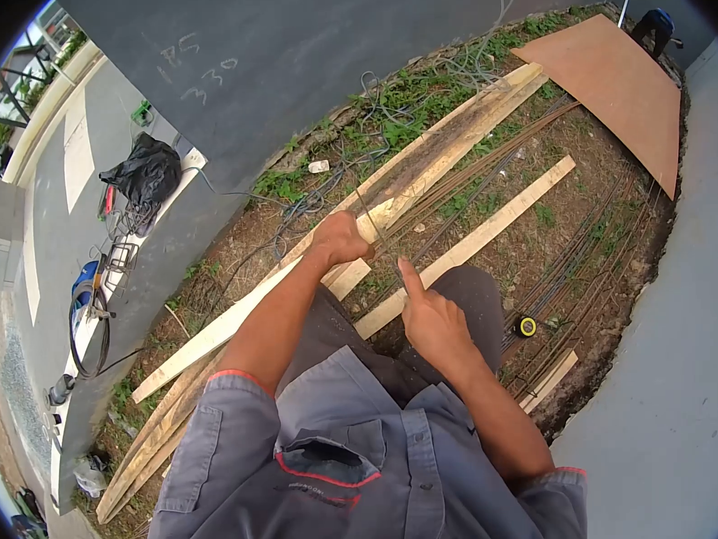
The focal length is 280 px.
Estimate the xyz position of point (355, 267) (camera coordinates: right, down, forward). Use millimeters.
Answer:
(-9, -6, 790)

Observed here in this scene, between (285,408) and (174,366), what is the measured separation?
48.3 centimetres

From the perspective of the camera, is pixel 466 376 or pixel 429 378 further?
pixel 429 378

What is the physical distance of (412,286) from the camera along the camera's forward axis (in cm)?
38.4

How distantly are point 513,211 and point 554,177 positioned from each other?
0.284 m

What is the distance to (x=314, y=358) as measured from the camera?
0.535 metres

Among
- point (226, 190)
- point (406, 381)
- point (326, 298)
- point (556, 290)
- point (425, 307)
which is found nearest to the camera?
point (425, 307)

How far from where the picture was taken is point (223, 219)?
825 mm

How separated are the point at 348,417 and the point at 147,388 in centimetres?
84.3

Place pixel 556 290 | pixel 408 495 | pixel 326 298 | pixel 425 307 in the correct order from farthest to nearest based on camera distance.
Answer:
pixel 556 290 → pixel 326 298 → pixel 425 307 → pixel 408 495

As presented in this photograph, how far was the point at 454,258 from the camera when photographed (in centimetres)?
79.4

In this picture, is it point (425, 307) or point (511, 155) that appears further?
point (511, 155)

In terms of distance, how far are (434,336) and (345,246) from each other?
20.1 cm

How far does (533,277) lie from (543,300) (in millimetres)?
88

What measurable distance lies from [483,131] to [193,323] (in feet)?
4.107

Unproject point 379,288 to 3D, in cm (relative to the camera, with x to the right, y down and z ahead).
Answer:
(5.8, 5.5, 81.5)

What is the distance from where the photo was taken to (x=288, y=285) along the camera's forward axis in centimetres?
38.0

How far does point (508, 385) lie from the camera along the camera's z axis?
2.452 ft

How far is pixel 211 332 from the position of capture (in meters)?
0.619

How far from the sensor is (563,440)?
1.599 feet

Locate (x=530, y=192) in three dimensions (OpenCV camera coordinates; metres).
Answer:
(0.597, -0.279, 0.823)

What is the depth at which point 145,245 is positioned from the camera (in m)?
0.595

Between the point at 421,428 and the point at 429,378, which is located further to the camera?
the point at 429,378
